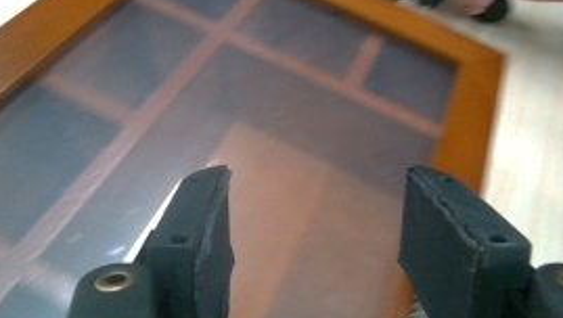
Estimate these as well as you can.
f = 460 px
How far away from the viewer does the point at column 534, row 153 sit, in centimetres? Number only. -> 28.7
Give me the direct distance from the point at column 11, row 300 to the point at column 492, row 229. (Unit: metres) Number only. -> 0.165
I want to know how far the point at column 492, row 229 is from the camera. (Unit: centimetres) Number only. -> 7.6
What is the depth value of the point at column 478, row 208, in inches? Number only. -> 3.3
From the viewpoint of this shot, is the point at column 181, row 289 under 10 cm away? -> yes
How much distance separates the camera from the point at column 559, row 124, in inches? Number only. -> 12.2
